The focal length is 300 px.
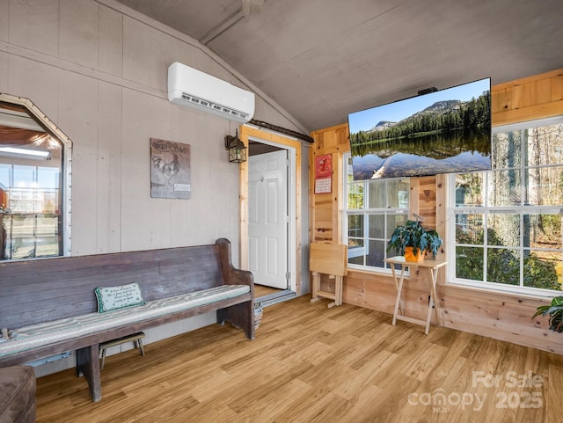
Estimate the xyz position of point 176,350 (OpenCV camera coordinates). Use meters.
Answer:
(-0.92, 1.22, 2.61)

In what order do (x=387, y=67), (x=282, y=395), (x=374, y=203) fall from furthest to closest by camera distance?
(x=374, y=203) > (x=387, y=67) > (x=282, y=395)

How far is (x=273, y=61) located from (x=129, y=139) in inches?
67.7

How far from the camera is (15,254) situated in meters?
2.13

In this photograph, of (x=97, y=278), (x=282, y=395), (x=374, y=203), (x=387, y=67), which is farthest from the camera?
(x=374, y=203)

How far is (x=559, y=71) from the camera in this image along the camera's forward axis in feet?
8.37

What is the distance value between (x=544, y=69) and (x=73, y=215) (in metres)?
4.14

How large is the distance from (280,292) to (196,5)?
3390 mm

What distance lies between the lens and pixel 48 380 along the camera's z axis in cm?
215

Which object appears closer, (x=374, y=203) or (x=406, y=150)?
(x=406, y=150)

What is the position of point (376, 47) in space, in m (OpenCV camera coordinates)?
(0.89, -1.54, 2.81)

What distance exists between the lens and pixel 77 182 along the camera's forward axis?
2.38m

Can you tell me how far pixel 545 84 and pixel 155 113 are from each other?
3.54 m

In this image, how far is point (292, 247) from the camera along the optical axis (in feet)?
13.9

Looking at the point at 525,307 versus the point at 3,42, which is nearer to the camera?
the point at 3,42

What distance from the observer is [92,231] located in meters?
2.45

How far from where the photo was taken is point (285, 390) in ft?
6.63

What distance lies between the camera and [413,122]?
3.00 metres

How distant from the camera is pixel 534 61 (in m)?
2.54

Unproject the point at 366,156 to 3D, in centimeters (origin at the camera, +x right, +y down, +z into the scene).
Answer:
(98, -63, 345)

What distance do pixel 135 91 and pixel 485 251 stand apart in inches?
145

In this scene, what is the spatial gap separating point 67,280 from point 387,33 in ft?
10.9
